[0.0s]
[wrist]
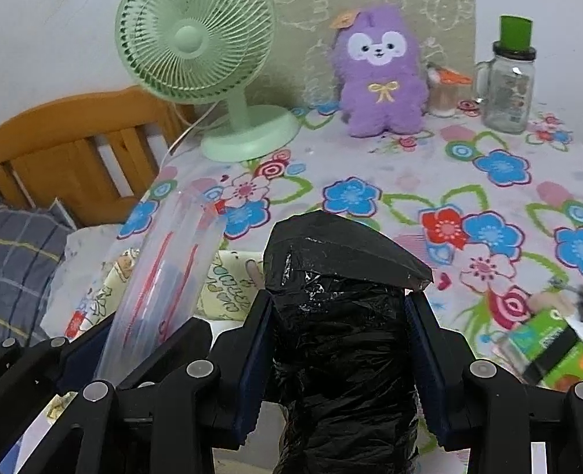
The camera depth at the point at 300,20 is 54.7 cm.
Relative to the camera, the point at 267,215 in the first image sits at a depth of 44.2 cm.
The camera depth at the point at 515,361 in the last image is 22.6 cm.
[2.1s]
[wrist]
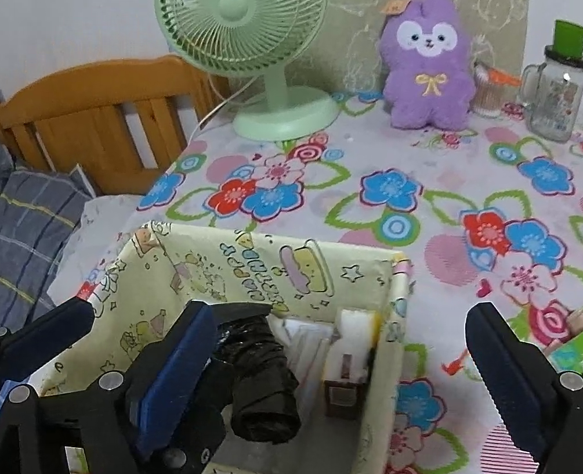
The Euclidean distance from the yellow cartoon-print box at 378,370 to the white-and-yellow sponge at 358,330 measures 3.3 cm.
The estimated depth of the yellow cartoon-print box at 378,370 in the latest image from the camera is 16.3 cm.
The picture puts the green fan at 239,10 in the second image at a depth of 34.7 cm.
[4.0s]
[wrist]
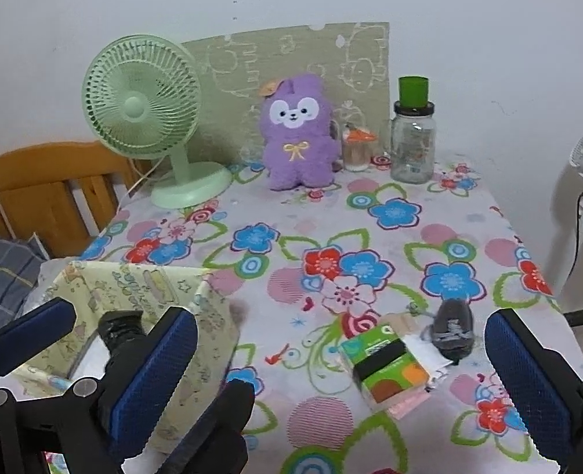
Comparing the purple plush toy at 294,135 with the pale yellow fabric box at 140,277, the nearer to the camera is the pale yellow fabric box.
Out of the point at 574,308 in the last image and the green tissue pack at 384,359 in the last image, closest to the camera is the green tissue pack at 384,359 in the last image.
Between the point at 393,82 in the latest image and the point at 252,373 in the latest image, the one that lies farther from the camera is the point at 393,82 in the latest image.
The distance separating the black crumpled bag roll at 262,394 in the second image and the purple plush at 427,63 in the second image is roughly 46.8 cm.
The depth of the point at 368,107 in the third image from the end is 50.4 cm.
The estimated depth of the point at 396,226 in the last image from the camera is 51.5 cm.
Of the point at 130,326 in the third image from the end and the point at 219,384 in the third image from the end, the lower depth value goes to the point at 219,384 in the third image from the end.
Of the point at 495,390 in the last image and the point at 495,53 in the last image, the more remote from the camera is the point at 495,53 in the last image.
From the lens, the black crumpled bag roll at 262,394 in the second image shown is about 17.9 cm away.
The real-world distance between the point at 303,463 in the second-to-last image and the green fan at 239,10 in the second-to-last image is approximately 43.7 cm.
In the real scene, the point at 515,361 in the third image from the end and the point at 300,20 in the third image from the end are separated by 60.1 cm, point to point.
